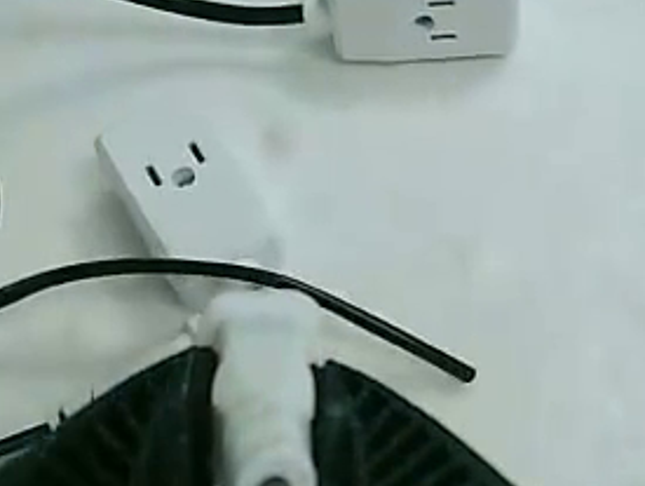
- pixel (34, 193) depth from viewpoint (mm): 283
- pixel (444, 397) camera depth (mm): 239
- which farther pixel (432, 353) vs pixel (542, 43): pixel (542, 43)
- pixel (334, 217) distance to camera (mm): 270
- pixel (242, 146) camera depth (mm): 286
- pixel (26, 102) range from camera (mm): 302
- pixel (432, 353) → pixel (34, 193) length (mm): 118
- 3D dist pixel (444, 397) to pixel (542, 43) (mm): 113
